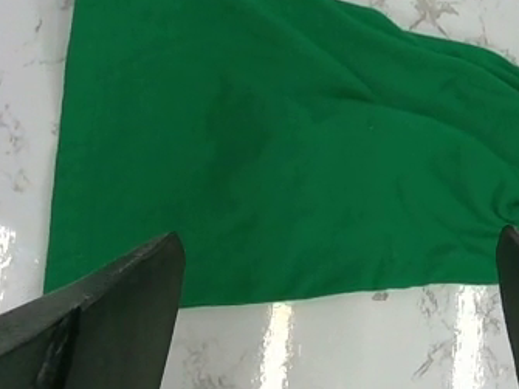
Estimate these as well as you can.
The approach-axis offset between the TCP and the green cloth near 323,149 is 0.158 m.
